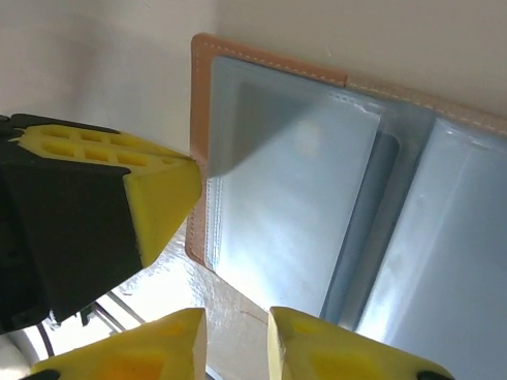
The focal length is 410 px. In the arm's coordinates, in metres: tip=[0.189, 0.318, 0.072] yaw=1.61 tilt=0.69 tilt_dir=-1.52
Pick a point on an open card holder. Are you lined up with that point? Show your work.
Open card holder: pixel (296, 193)
Spot straight below the gripper: (337, 235)
Error right in the picture ≈ -0.016 m
Error up in the picture ≈ 0.009 m
Picture right, in the arm's axes = (cos(yaw), sin(yaw)) = (cos(1.61), sin(1.61)) = (-0.039, 0.999)
Picture up, in the arm's axes = (-sin(yaw), cos(yaw)) = (-0.999, -0.039)
Move = error right × picture right + error up × picture up = -0.016 × (-0.039, 0.999) + 0.009 × (-0.999, -0.039) = (-0.008, -0.016) m
New position = tip + move = (0.189, 0.318) + (-0.008, -0.016) = (0.181, 0.302) m
Length of the move = √((-0.008)² + (-0.016)²) = 0.018 m
Lined up (within 0.02 m)? 0.018 < 0.02, so yes
